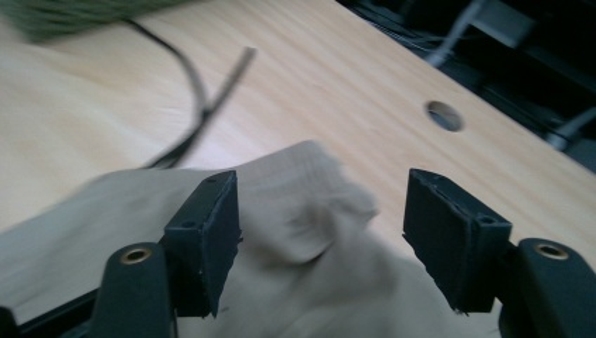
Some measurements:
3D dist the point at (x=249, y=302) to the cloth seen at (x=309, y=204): 8.4 cm.
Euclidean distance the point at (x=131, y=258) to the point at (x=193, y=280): 1.4 cm.
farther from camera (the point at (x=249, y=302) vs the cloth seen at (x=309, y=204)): The cloth seen at (x=309, y=204).
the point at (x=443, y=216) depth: 7.8 cm.
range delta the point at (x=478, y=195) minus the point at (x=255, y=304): 11.1 cm.
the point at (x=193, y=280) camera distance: 6.7 cm.
